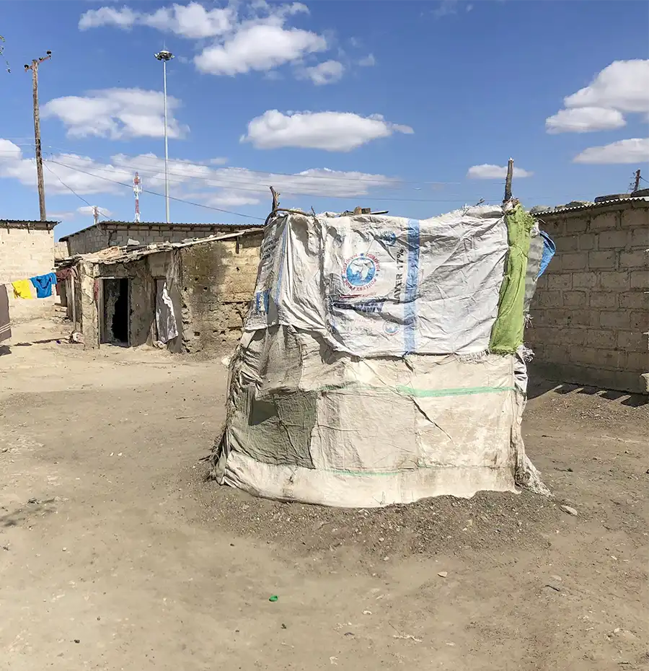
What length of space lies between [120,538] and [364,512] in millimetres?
1730

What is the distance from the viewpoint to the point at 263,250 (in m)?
5.06

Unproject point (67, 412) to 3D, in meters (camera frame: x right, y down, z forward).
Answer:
(-3.64, 1.09, 8.16)

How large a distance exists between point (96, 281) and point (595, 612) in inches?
608

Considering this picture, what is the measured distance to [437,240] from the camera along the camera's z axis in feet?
14.0

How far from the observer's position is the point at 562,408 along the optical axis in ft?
26.0

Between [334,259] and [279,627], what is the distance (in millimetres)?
2492

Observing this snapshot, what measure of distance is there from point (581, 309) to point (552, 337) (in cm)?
64

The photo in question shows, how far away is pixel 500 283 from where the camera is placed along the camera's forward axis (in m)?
4.47

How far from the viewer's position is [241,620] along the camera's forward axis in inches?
121

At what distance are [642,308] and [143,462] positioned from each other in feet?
21.2

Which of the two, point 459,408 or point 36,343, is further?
point 36,343

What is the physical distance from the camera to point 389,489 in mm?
4113

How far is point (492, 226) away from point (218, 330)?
9875mm

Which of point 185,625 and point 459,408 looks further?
point 459,408

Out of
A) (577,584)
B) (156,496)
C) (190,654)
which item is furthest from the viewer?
(156,496)

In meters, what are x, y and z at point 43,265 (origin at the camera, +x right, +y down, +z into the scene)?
(-10.12, -2.51, 20.80)

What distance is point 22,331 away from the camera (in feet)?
60.4

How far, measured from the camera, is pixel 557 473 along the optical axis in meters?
5.18

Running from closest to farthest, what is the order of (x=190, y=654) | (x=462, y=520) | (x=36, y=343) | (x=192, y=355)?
(x=190, y=654)
(x=462, y=520)
(x=192, y=355)
(x=36, y=343)

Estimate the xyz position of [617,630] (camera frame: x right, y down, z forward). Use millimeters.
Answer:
(1467, 1478, 2889)

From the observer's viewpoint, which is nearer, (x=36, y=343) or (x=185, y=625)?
(x=185, y=625)

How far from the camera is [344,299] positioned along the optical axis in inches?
169
